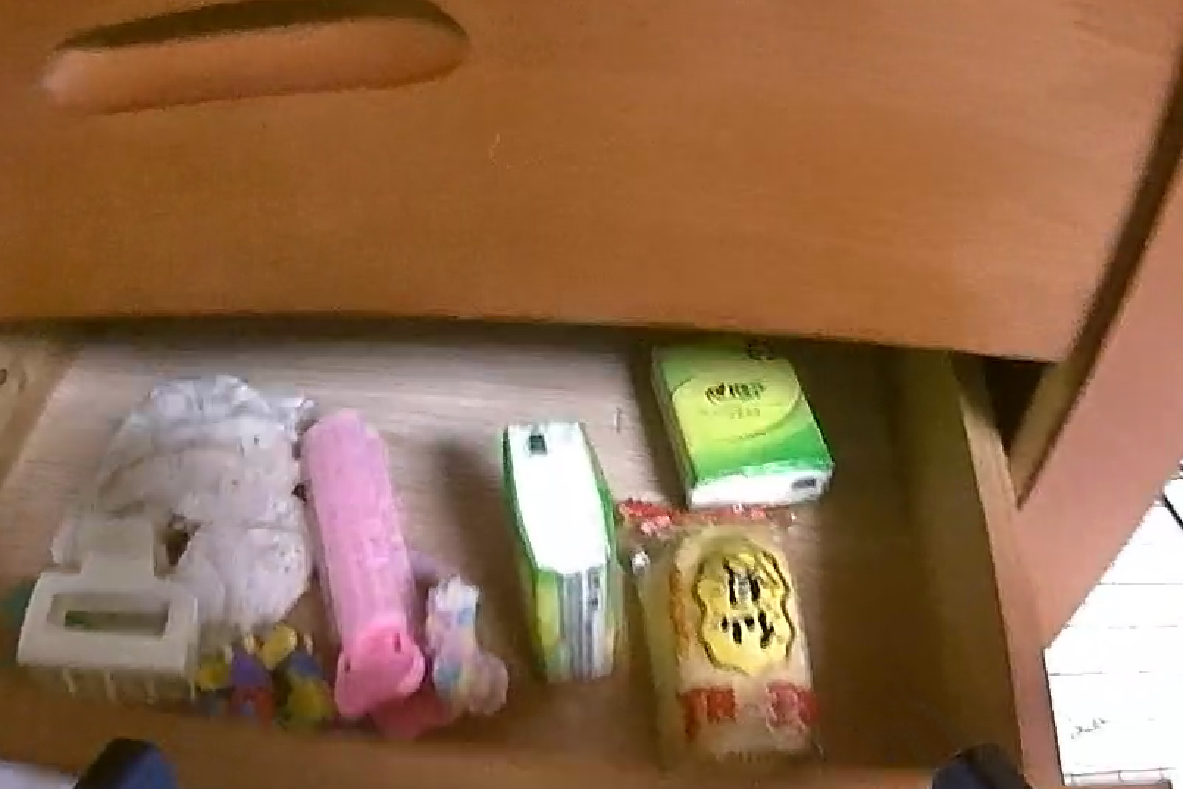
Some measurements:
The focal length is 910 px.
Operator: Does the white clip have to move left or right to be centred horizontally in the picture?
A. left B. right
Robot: B
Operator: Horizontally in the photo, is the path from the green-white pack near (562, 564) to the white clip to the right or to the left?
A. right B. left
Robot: B
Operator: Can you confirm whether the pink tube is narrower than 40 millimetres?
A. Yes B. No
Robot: A
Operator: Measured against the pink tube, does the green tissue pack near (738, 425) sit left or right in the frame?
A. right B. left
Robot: A
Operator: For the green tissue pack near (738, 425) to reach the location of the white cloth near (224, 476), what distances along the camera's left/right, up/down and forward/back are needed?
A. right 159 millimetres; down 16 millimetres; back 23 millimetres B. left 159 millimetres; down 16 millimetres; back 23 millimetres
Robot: B
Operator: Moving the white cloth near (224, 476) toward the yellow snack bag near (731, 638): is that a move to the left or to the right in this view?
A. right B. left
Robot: A
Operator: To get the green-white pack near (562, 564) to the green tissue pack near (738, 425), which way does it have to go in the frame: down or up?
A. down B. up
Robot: B
